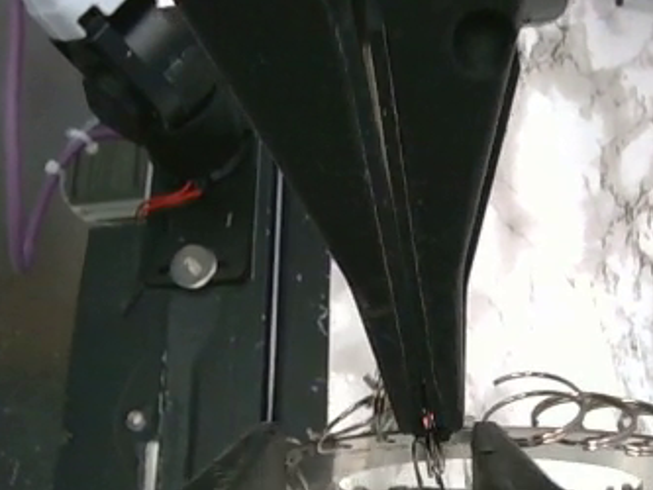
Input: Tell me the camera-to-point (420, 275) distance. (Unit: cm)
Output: 12.3 centimetres.
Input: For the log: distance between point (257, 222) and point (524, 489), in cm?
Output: 41.0 centimetres.
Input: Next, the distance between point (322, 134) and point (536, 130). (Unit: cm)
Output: 41.2 centimetres.
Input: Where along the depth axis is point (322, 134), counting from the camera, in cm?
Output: 10.8 centimetres.
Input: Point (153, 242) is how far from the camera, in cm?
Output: 51.2 centimetres.
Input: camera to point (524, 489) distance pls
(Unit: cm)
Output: 10.0 centimetres.
